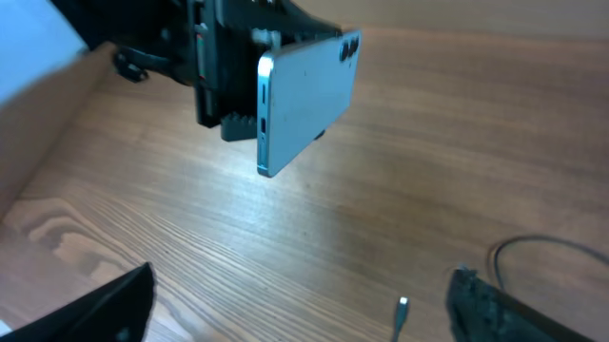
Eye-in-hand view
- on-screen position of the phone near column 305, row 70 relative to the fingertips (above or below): Above.
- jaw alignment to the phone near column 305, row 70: Right 0.00 m; up 0.05 m.
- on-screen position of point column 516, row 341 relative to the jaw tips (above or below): Below.
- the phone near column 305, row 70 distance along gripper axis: 0.12 m.
